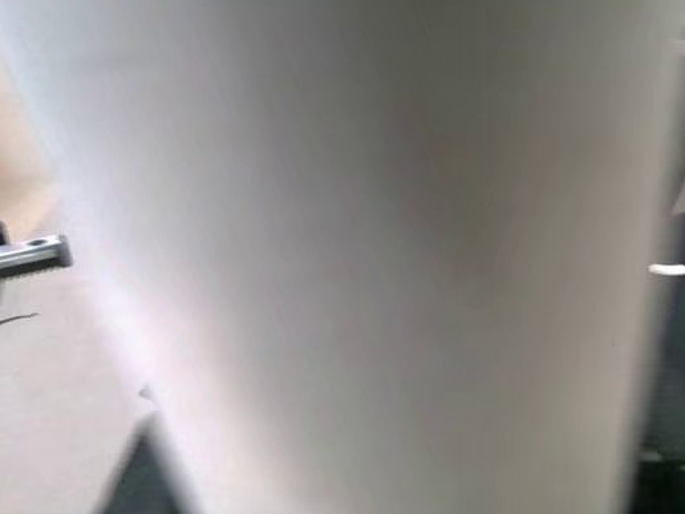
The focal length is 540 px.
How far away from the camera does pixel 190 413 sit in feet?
0.20

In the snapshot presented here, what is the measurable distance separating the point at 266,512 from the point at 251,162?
43mm

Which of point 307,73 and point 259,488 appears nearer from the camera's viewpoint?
point 307,73

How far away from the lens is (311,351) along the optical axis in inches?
2.04

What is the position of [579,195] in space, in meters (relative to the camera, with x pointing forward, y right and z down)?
(0.041, 0.019, -0.005)

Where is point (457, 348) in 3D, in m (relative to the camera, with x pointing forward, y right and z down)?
(0.050, 0.011, 0.009)

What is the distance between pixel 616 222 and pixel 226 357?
38mm

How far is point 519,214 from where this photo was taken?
0.142 feet

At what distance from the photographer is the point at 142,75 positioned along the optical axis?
0.04 metres

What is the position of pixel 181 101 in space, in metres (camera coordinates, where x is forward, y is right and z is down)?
(0.041, -0.012, -0.012)

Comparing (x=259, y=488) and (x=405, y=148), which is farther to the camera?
(x=259, y=488)

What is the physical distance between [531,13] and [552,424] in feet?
0.14

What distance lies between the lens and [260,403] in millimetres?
56

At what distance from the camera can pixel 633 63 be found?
0.118 ft

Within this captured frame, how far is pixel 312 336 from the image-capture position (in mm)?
51

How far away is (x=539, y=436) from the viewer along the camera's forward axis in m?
0.06

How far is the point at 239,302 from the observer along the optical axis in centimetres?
5.2

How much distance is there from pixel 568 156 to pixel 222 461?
0.05m

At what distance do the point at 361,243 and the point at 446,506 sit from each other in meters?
0.04

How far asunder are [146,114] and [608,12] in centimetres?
3.4
